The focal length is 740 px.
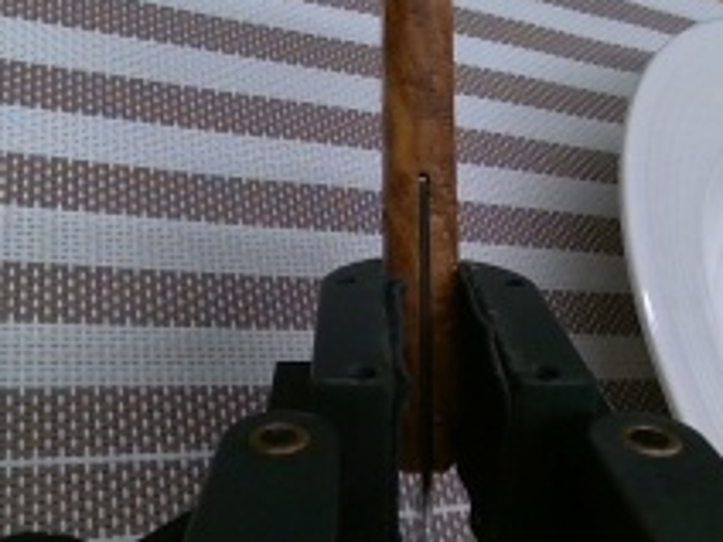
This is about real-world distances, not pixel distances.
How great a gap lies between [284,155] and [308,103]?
1.7cm

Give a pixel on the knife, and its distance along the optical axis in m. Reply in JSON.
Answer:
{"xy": [421, 138], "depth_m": 0.099}

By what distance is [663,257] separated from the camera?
142 mm

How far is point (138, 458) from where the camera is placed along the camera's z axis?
118 mm

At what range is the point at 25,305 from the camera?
12.2 centimetres

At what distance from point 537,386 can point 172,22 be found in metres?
0.13

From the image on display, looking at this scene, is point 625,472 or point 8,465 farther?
point 8,465

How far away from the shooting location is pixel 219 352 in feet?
0.43

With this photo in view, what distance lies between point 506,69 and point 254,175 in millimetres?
91

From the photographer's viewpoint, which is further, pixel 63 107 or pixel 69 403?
pixel 63 107

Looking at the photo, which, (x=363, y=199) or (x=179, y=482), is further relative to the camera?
(x=363, y=199)

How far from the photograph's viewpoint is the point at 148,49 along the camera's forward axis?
160 mm

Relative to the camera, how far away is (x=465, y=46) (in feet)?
0.68

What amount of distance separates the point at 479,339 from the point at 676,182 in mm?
94

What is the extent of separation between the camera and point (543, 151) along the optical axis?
19.8 centimetres

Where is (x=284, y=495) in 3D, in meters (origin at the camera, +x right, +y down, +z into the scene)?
(-0.007, 0.019, 0.062)

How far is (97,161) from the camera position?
5.55 inches

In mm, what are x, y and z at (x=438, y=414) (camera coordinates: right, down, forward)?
(10, 19, 96)
